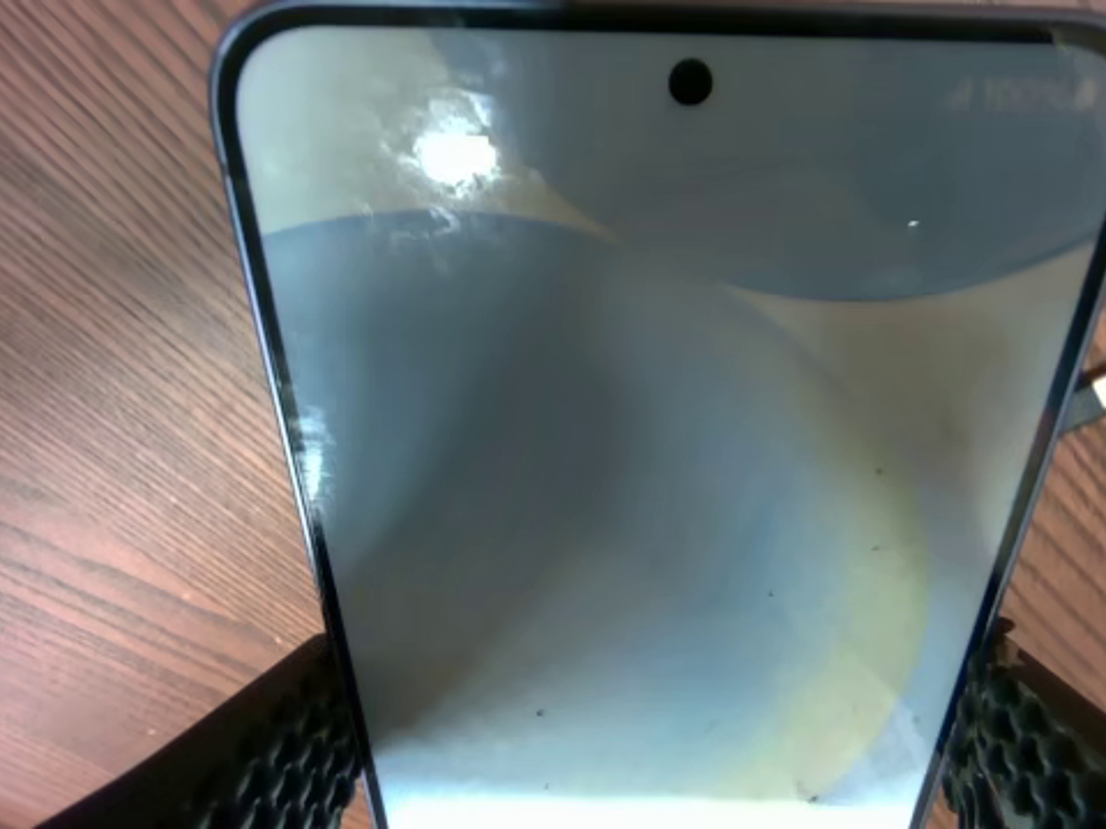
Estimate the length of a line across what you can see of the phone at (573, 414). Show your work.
Physical span: about 7.6 cm
Edges: (279, 416), (1060, 412)
Span in the image = sqrt((1060 - 279)^2 + (416 - 412)^2) = 781 px
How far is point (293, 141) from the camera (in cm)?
6.1
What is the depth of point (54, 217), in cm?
17.4
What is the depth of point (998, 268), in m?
0.066
